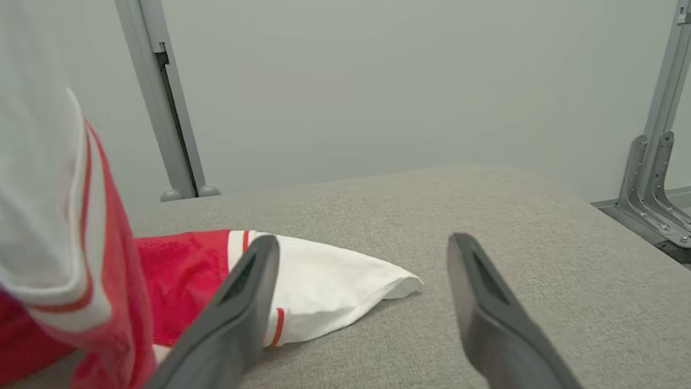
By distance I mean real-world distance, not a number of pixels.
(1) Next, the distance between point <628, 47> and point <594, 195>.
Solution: around 34.2 centimetres
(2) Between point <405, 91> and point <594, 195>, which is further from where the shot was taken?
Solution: point <594, 195>
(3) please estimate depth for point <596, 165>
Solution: around 96.8 centimetres
